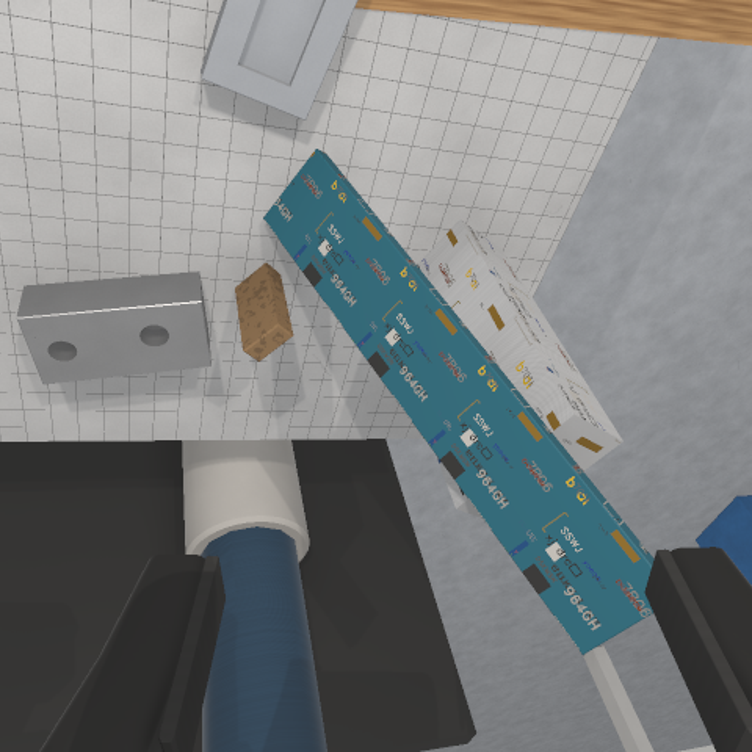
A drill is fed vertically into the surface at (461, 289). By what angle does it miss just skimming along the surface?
0°
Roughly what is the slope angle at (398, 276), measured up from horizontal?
60°
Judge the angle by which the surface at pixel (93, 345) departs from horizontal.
0°
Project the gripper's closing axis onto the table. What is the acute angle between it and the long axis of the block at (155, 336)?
3°
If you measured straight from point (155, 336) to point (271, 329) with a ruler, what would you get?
3 inches
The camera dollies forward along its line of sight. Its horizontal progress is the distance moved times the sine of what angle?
46°
